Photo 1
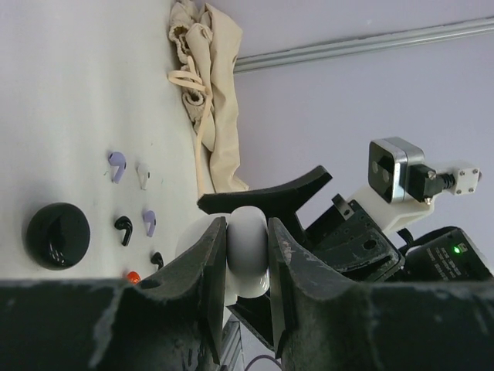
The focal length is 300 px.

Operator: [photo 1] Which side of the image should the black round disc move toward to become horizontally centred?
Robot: right
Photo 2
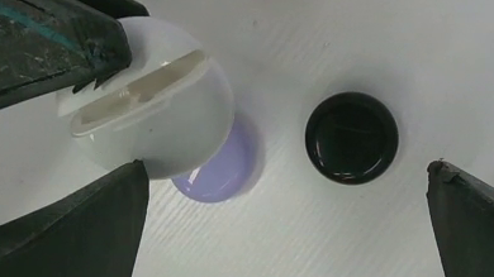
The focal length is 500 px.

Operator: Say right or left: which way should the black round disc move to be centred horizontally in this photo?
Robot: left
